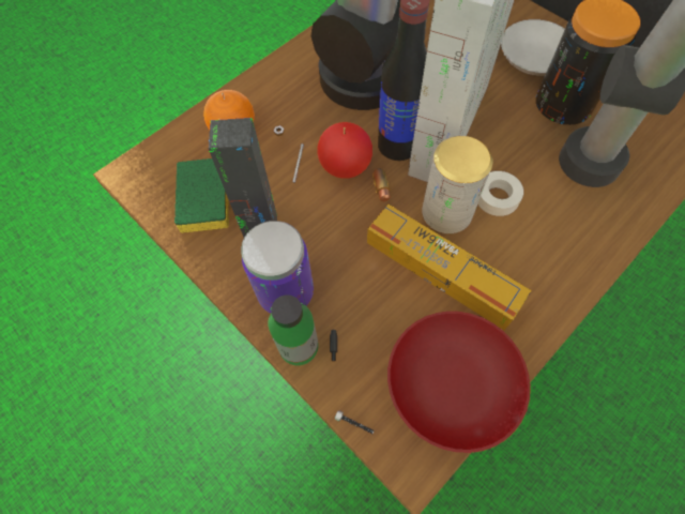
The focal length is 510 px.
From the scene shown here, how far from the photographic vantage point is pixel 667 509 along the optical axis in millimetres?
1301

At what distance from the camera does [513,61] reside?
0.77 metres

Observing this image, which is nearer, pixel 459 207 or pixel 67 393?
pixel 459 207

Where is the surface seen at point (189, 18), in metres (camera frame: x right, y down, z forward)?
(-0.649, -1.014, 2.177)

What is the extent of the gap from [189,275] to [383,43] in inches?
15.56

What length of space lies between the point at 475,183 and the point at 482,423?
26.2cm

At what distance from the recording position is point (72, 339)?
154.0 cm

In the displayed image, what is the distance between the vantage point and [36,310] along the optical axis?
158.6 centimetres

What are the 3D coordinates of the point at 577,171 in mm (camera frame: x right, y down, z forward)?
(313, -114, 682)

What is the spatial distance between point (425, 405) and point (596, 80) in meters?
0.47

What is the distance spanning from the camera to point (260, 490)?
1.34m

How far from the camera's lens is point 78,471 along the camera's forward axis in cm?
137.2

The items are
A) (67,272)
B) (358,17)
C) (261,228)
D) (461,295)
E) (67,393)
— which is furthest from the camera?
(67,272)

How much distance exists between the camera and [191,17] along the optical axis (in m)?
2.18

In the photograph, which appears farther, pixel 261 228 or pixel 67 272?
pixel 67 272

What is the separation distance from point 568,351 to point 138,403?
4.088ft

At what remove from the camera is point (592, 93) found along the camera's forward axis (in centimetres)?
68.6
